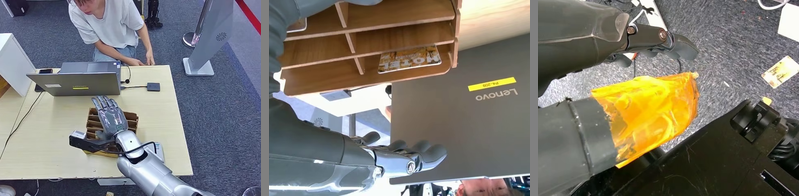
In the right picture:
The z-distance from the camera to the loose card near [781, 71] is 19.7 in.
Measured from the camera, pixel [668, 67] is 26.6 in away.
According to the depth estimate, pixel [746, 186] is 4.6 in from the camera.
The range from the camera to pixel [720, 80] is 22.9 in.
